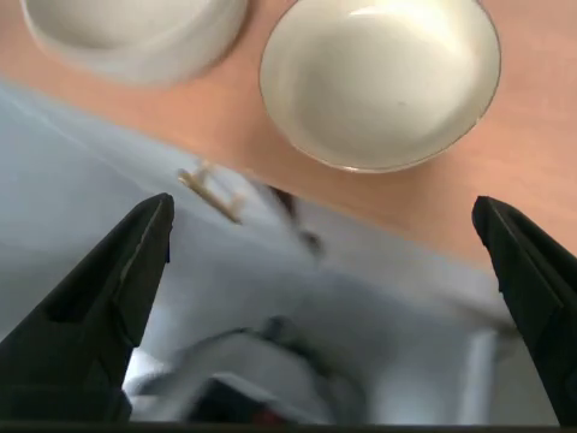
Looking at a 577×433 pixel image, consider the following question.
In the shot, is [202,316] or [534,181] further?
[202,316]

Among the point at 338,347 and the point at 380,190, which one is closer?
the point at 380,190

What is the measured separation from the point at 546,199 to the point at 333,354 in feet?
2.669

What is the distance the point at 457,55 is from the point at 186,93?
19.0 centimetres

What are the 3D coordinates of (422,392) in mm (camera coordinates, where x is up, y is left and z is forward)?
(-404, -308, 890)

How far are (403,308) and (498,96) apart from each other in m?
0.777

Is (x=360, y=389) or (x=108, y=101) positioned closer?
(x=108, y=101)

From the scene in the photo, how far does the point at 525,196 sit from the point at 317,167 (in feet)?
0.408

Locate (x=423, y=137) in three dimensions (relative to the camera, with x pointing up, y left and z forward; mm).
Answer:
(50, -86, 248)

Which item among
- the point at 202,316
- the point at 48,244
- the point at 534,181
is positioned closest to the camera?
the point at 534,181

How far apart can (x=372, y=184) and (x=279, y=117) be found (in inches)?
2.97

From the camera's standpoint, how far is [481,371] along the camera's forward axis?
2.867ft

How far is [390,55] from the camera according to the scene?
268mm

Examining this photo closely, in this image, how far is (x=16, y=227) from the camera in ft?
2.078

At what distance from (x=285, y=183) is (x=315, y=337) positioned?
2.607 ft

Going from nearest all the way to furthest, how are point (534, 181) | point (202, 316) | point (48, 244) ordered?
point (534, 181), point (48, 244), point (202, 316)

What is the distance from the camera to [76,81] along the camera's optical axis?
1.039 feet

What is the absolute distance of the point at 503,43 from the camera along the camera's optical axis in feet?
0.857

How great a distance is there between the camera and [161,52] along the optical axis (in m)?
0.247

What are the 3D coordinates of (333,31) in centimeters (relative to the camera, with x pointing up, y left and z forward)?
(13.5, -3.3, 28.6)

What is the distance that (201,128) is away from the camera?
0.916ft

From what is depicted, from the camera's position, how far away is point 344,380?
922 millimetres

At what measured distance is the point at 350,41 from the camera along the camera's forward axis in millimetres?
280
